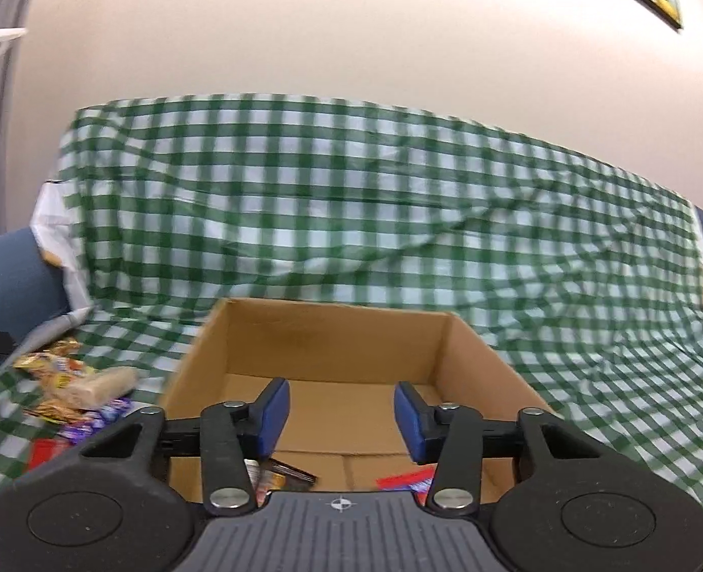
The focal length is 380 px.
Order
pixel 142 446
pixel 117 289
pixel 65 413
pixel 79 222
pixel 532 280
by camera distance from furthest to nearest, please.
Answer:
pixel 532 280
pixel 117 289
pixel 79 222
pixel 65 413
pixel 142 446

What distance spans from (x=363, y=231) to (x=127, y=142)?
48.6 centimetres

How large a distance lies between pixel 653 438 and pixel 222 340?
629 mm

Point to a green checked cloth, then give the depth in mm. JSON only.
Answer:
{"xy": [396, 223], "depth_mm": 687}

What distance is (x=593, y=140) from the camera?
2.646ft

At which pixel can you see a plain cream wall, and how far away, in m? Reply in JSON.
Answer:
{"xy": [345, 34], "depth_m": 0.695}

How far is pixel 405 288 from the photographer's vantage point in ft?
2.265

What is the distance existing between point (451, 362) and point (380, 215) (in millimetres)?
334

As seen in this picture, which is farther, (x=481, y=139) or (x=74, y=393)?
(x=481, y=139)

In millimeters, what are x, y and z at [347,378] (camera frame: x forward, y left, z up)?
(467, 5, -116)

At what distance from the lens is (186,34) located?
2.163ft

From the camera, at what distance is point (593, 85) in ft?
2.587

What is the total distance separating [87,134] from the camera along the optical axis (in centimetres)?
54.9

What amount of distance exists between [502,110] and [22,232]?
1.004m

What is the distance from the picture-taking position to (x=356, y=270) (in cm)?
66.8

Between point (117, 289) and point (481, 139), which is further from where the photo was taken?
point (481, 139)

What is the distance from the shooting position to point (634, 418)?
45.9 cm

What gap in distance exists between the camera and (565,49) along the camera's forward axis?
0.763 meters

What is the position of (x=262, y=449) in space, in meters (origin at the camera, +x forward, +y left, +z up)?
(0.090, 0.023, -0.042)
